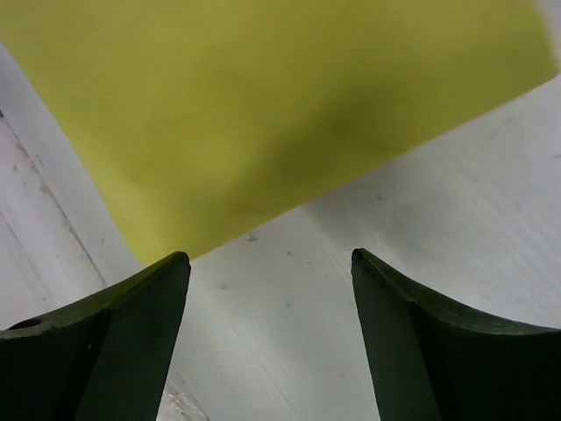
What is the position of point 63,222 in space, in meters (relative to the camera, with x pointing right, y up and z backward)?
(-0.200, -0.009, -0.314)

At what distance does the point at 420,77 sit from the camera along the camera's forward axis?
14.8cm

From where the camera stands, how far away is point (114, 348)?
8.3cm

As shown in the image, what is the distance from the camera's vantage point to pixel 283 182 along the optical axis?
0.19 meters

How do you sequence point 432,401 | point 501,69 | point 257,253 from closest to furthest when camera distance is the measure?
point 432,401 < point 501,69 < point 257,253

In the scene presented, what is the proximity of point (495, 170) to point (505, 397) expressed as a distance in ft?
0.39

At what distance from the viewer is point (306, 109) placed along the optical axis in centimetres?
16.9

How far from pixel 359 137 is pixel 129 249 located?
202 mm

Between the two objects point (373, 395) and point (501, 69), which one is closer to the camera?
point (501, 69)

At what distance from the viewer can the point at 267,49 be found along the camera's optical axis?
0.17 m

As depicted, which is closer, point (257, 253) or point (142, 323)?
point (142, 323)

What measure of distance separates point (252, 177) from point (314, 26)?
0.270 ft

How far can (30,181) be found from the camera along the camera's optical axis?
32.8 centimetres

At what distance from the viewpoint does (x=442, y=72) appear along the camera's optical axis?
0.474 ft

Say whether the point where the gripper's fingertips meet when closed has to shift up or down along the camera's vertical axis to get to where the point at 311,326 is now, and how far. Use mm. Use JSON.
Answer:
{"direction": "down", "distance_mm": 49}

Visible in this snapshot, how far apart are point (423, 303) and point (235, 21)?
15.5 cm

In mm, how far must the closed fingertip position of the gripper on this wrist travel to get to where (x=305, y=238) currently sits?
51

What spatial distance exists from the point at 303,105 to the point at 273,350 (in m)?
0.15

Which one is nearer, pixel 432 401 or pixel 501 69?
pixel 432 401

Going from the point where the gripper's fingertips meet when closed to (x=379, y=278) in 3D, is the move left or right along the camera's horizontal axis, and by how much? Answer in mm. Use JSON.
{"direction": "right", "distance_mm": 35}

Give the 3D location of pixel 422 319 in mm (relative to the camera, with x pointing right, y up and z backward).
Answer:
(31, -24, -77)

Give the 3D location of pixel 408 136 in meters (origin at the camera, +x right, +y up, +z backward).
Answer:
(0.058, 0.035, -0.158)

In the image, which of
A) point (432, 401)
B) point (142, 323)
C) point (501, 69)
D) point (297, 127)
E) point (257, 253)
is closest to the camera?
point (432, 401)

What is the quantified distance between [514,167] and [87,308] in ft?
0.53

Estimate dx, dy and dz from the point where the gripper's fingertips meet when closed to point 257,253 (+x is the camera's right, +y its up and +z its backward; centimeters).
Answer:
(-1.0, -0.6, -6.6)

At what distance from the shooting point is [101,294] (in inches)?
3.82

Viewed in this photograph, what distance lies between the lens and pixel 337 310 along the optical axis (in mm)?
196
